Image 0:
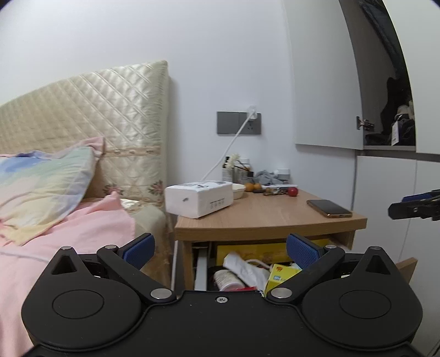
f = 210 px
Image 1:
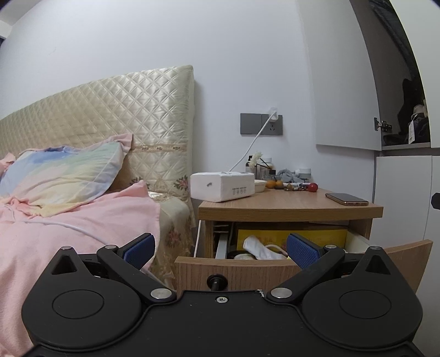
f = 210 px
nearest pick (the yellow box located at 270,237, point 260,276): Point 260,276
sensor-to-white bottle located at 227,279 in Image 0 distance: 34.6 cm
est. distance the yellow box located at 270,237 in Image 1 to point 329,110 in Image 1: 64.8 cm
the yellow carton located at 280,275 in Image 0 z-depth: 32.6 cm
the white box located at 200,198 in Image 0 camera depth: 38.1 cm
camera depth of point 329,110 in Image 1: 75.3 cm
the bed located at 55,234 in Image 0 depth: 27.7 cm
